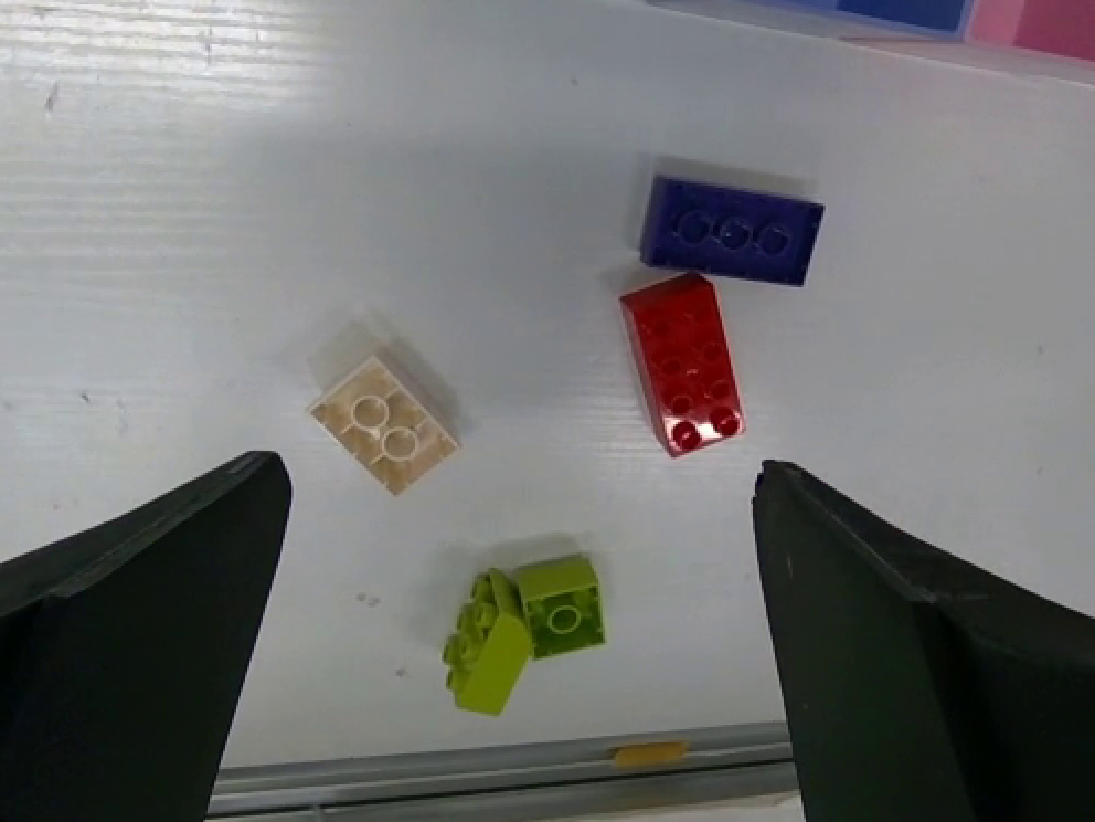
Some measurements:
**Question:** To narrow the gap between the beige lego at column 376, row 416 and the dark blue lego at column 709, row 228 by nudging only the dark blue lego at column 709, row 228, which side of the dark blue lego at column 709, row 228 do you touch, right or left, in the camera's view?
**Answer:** Right

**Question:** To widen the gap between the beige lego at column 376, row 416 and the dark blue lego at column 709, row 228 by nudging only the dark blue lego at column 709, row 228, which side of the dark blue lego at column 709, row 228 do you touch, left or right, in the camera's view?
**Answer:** Left

